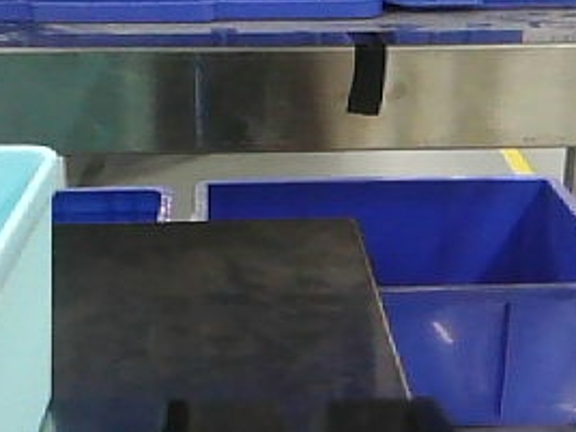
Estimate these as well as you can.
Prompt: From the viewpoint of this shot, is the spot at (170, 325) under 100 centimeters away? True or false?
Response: True.

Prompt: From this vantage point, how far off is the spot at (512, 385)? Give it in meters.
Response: 1.218 meters.

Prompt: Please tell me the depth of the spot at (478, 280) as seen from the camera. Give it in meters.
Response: 1.502 meters.

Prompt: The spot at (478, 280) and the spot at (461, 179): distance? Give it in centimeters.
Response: 15.4 centimeters.

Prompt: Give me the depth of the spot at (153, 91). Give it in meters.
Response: 0.562 meters.

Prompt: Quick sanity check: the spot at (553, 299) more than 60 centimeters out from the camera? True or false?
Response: True.

